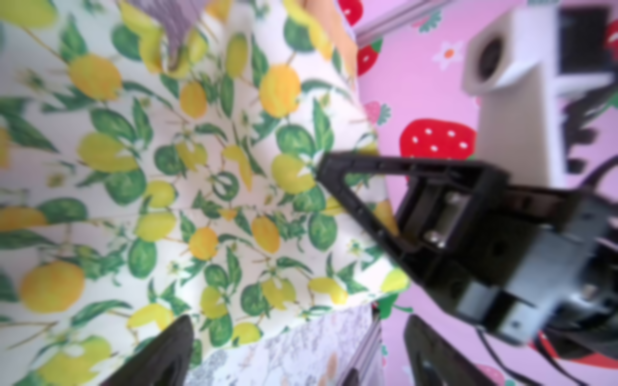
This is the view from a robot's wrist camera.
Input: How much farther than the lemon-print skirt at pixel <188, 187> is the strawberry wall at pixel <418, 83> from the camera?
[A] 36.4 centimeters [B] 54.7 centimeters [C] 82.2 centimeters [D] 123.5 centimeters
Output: A
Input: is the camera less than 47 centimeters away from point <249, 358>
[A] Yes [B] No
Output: A
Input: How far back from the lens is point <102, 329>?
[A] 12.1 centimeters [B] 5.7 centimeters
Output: A
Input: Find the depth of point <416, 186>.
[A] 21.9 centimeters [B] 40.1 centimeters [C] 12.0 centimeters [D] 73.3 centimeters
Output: C
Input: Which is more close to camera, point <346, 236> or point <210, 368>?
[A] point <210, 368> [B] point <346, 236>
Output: B
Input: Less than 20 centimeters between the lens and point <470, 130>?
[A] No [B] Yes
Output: A
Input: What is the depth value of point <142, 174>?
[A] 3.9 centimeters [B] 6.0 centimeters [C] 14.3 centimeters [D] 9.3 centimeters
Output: C
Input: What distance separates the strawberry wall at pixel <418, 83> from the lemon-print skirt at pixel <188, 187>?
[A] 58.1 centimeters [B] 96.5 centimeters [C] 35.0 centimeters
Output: A
